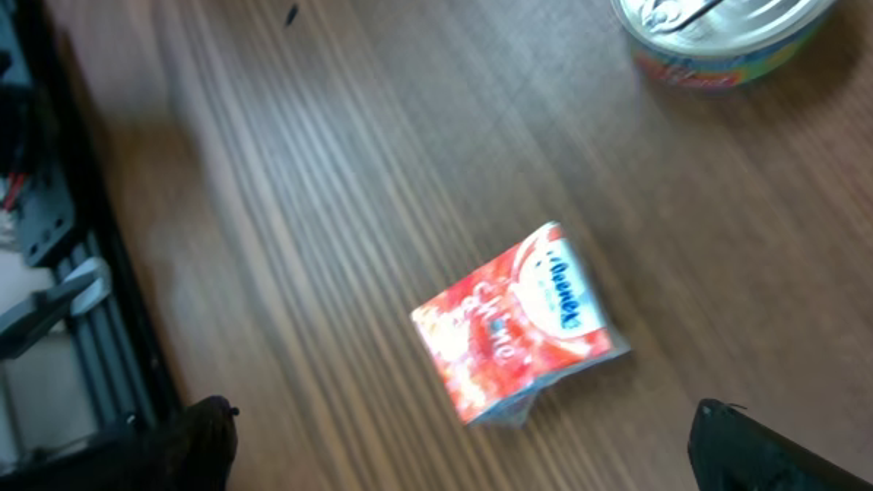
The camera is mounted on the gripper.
The tin can at (716, 34): offset from the fingertips, in the hand frame? -> 8.4 cm right, 7.0 cm up, 10.1 cm forward
How far do the arm's fingertips sit from the red-and-white packet at (514, 329)? -> 8.8 cm
